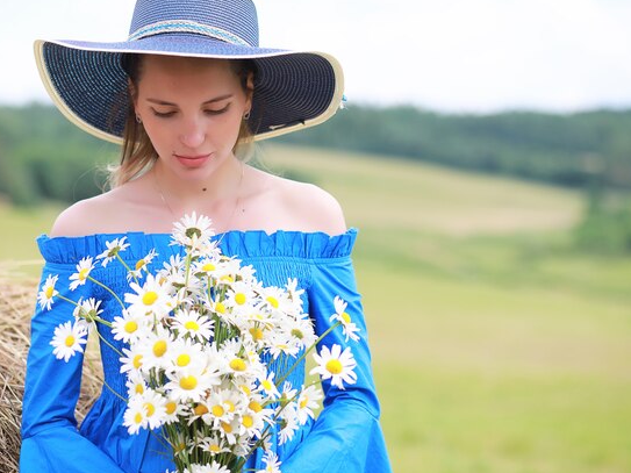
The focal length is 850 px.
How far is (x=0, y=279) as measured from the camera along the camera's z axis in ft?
9.85

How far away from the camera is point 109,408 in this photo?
7.15 ft

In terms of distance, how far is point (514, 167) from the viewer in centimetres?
2426

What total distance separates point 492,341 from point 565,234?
7.67 metres

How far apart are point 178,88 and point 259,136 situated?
2.02ft

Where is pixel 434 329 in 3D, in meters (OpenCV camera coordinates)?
(2.41, 1.89, 17.38)

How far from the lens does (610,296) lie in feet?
71.3

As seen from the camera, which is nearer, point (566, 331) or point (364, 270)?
point (566, 331)

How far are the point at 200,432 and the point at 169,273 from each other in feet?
1.10

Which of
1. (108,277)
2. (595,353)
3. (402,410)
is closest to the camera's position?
(108,277)

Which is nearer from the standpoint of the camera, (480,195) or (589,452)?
(589,452)

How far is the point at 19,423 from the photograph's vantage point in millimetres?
2434

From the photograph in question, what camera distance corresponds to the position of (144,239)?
217 centimetres

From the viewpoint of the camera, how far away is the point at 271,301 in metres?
1.67

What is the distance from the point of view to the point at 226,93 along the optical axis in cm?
213

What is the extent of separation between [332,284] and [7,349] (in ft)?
3.54

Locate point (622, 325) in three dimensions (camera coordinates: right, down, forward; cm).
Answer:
(673, 196, 1880)

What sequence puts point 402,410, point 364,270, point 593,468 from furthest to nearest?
point 364,270 → point 402,410 → point 593,468

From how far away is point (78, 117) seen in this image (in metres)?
2.55

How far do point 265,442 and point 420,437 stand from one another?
9.06m

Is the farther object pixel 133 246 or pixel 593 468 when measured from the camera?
pixel 593 468

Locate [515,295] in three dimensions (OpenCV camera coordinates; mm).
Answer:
(5076, 1505, 21723)

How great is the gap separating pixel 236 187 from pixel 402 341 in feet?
46.6
